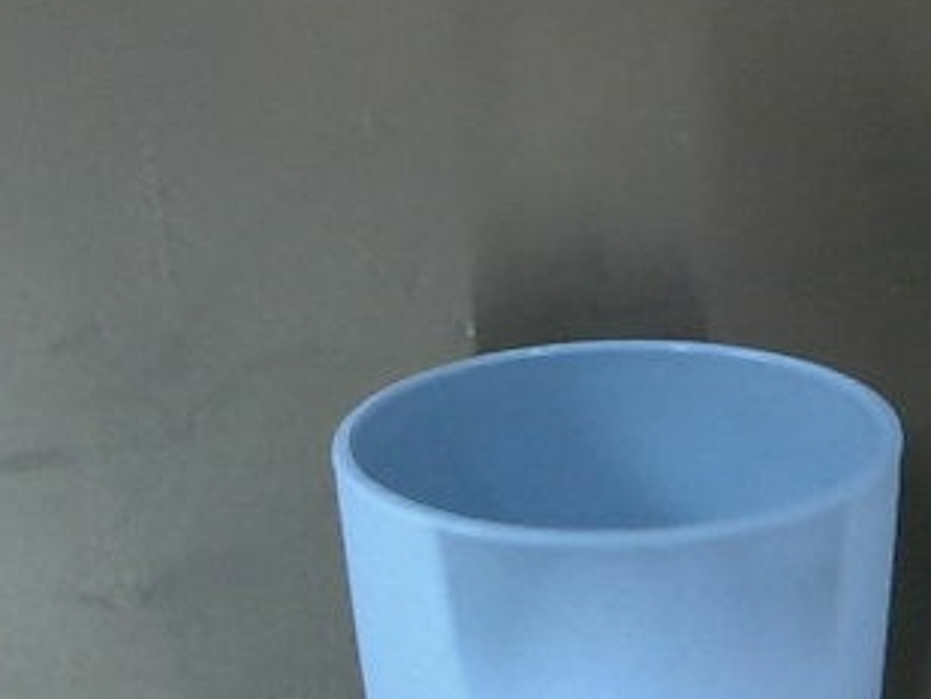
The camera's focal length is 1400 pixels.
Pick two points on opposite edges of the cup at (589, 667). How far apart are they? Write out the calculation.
True size ≈ 7.1 cm
Edge pixels: (363, 667), (881, 667)
Apparent size = 881 - 363 = 518 px
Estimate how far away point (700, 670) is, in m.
0.172
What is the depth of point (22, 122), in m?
0.224
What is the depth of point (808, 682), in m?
0.180
